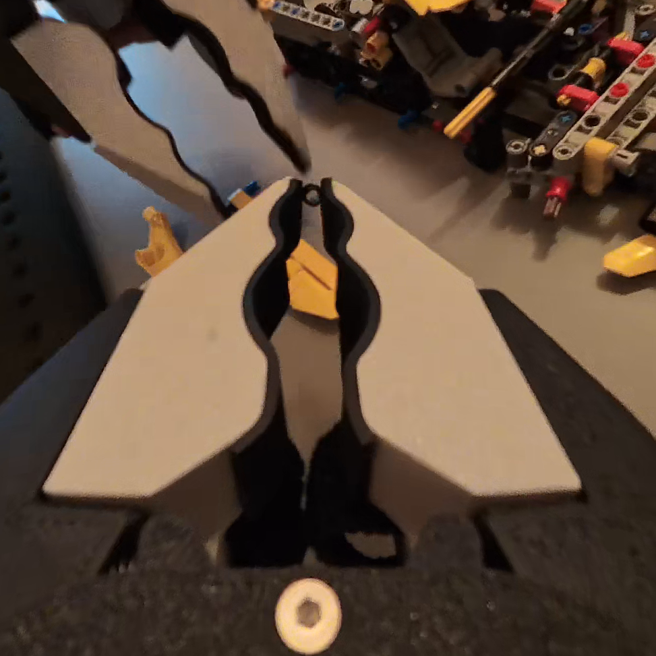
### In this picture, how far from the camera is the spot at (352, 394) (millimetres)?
78 mm

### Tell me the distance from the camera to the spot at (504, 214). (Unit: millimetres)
207 mm

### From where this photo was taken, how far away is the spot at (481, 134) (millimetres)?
200 mm

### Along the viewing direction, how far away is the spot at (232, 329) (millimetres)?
88 mm

